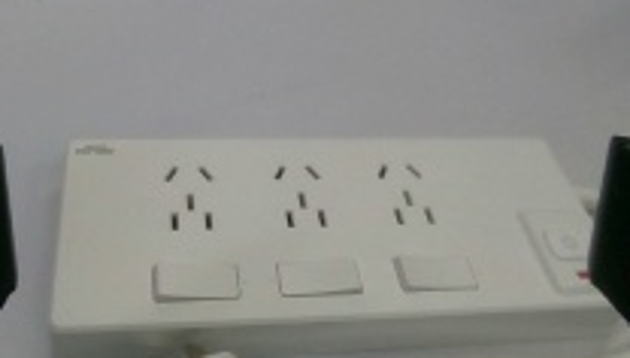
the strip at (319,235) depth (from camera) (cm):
25.2
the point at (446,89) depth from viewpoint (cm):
36.5
